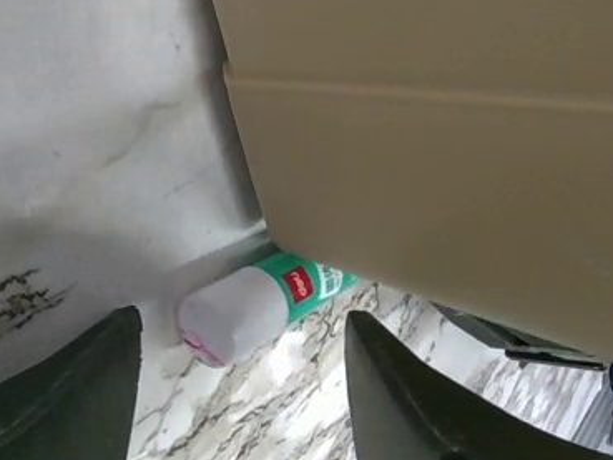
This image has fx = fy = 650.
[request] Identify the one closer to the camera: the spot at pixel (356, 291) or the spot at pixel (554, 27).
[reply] Of the spot at pixel (554, 27) and the spot at pixel (356, 291), the one nearer the lens is the spot at pixel (554, 27).
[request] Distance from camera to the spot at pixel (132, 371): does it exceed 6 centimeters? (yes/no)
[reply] Yes.
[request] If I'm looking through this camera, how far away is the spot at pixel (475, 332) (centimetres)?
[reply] Seen from the camera, the spot at pixel (475, 332) lies at a depth of 25 centimeters.
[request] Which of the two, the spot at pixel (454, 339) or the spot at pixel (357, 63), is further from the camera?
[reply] Out of the spot at pixel (454, 339) and the spot at pixel (357, 63), the one further from the camera is the spot at pixel (454, 339).
